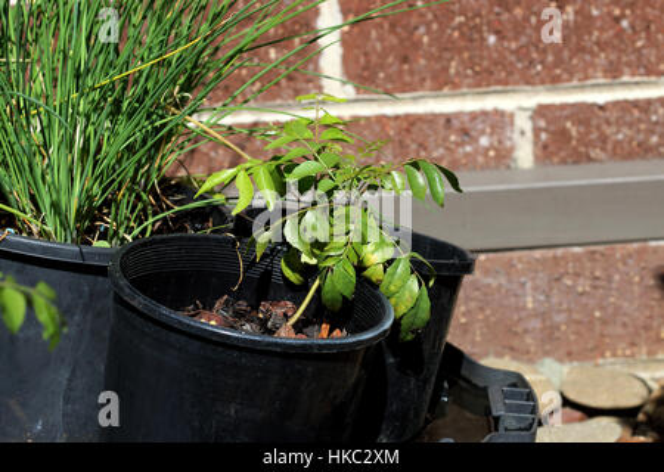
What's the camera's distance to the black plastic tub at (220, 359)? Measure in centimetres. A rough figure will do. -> 66
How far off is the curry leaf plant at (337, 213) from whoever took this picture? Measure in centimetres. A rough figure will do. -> 72
